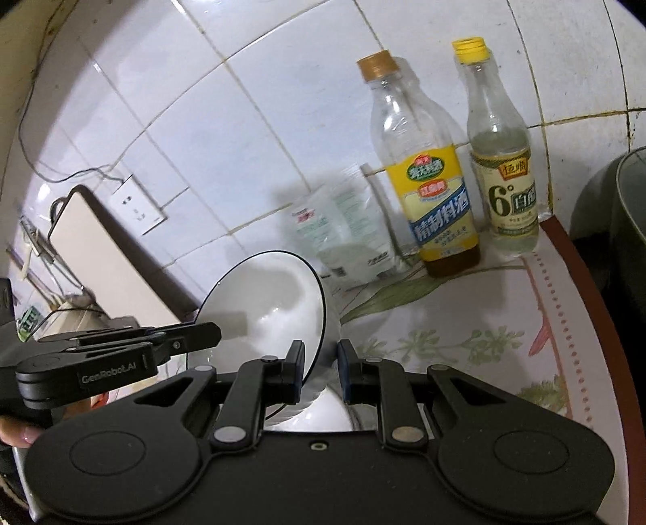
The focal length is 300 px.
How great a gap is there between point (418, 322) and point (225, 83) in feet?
1.155

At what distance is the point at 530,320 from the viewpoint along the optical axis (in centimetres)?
25.1

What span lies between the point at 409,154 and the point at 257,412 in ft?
0.853

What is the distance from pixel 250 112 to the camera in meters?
0.302

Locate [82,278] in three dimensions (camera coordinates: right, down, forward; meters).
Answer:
(-0.566, -0.007, 0.563)

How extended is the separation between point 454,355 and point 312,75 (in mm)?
325

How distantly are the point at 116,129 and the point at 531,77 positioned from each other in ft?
1.752

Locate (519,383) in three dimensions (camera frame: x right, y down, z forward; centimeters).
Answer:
(18.6, 9.5, 22.0)

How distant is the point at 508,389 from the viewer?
223mm

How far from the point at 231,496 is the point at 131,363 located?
129 mm

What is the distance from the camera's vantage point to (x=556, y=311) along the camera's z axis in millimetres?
238

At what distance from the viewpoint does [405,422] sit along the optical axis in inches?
2.41

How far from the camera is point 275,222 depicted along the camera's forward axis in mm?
418

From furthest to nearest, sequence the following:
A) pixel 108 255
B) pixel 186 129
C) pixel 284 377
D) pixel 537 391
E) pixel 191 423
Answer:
1. pixel 108 255
2. pixel 186 129
3. pixel 537 391
4. pixel 284 377
5. pixel 191 423

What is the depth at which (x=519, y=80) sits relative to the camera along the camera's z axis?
212 mm

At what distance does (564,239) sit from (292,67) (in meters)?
0.375

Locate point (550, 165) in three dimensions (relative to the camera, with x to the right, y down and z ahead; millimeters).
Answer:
(289, -143, 270)

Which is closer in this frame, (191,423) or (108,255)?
(191,423)

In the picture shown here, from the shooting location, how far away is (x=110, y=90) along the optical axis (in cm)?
27.7

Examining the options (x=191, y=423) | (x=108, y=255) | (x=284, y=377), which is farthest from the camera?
(x=108, y=255)

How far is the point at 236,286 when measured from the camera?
0.204 metres

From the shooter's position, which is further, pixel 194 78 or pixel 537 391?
pixel 194 78
